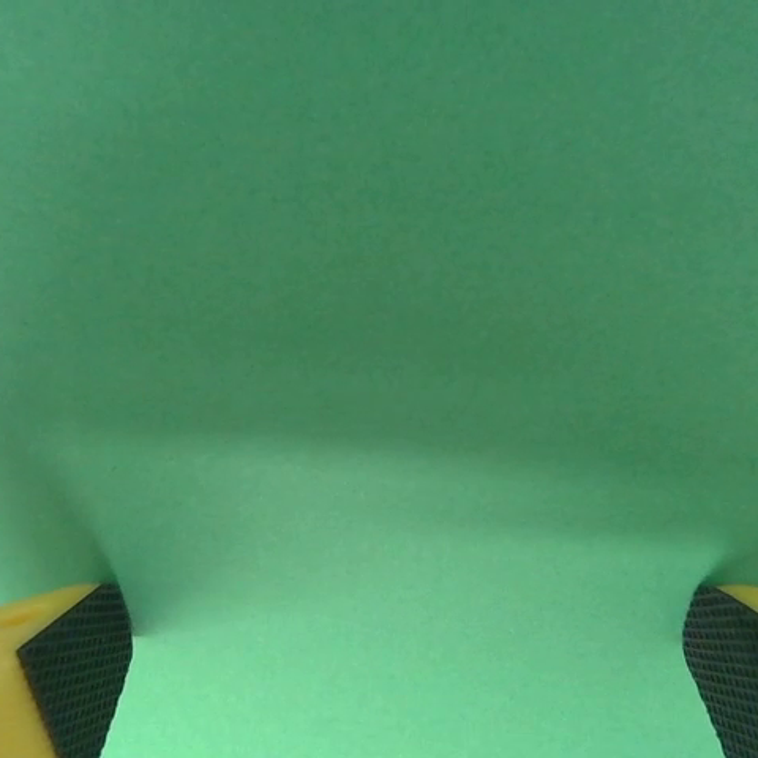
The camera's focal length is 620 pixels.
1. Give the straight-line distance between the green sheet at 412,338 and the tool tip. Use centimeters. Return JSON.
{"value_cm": 4.6}
